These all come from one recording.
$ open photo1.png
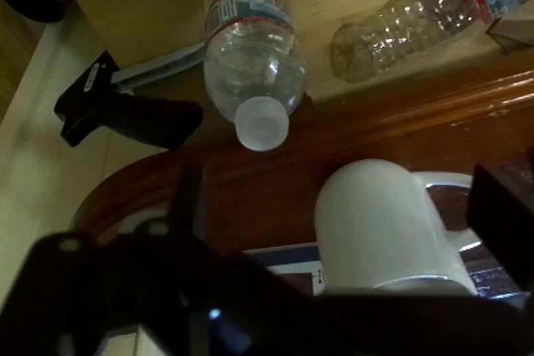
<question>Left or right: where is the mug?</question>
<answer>right</answer>
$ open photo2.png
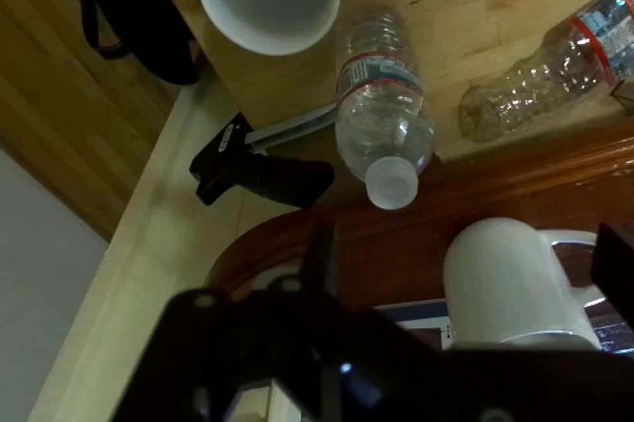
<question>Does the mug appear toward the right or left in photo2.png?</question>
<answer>right</answer>
